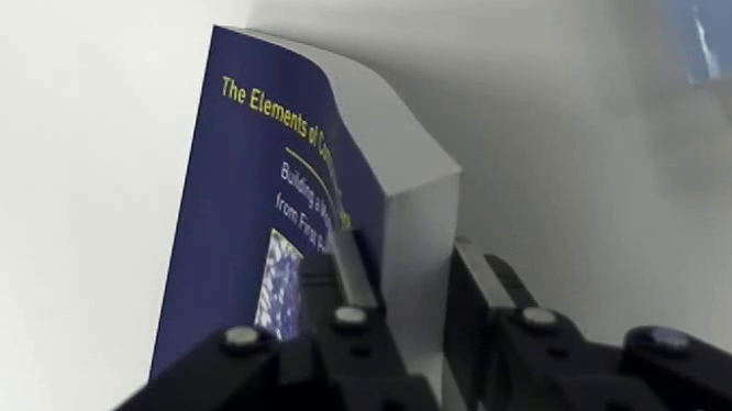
Which of the two, the spot at (4,81) or the spot at (474,167), is further from the camera?

It would be the spot at (4,81).

From this vantage point, how far off is the spot at (186,384)? Roughly is fine.

It's 107 mm away.

What is the Euclidean distance between the spot at (570,52) and the spot at (79,268)? Roughly is fine.

roughly 279 mm

I'm trying to tell which is farther from the camera, the spot at (79,268) or the spot at (570,52).

The more distant is the spot at (79,268).

quick q: the spot at (69,247) under 500 mm from the cam?

yes

Estimate how far from the lens the spot at (272,39) is. Roughly is fine.

286 mm or so.

how far away is the spot at (69,247) from the spot at (474,167)
Roughly is fine.

Roughly 244 mm.

Measure the straight-line distance from the spot at (272,39) to the spot at (4,81). Roughly is fine.

That's roughly 229 mm.

